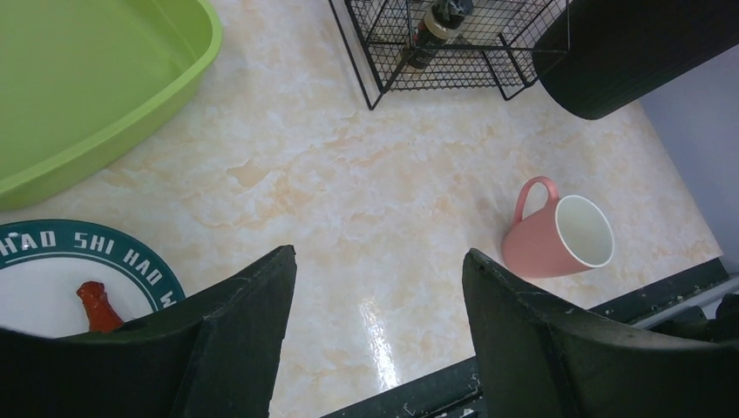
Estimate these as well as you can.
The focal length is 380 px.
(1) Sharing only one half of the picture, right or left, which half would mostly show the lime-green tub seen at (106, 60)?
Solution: left
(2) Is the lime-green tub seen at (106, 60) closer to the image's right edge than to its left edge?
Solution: no
